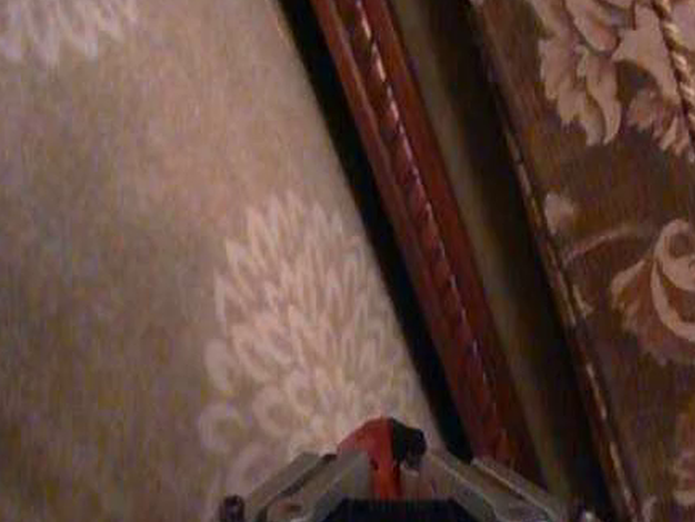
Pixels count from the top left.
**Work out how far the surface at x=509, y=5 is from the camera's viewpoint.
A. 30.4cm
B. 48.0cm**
B

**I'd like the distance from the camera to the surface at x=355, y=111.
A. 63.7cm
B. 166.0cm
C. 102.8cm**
A

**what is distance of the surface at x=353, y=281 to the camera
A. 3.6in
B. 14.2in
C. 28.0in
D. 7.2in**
C

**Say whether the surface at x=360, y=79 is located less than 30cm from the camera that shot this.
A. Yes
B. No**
B

